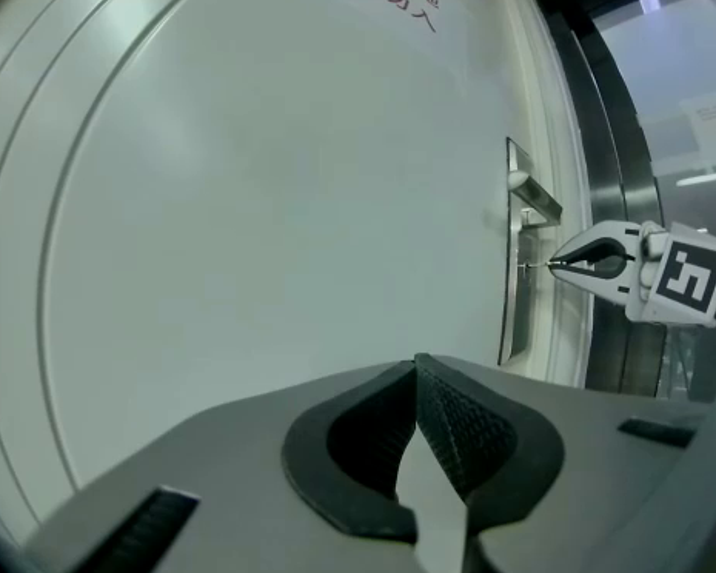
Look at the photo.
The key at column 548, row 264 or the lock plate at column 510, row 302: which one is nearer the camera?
the key

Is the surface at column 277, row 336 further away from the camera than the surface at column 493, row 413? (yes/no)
yes

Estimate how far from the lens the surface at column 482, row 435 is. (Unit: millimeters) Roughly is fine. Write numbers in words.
sixty-seven millimetres

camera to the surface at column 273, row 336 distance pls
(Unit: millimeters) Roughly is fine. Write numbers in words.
one hundred fifty-seven millimetres

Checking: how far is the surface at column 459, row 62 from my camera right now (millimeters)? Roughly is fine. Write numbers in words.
two hundred eleven millimetres

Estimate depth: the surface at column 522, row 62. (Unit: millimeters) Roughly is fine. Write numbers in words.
two hundred seventy-six millimetres

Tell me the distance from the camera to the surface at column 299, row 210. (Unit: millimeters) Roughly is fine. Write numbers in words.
one hundred fifty-seven millimetres

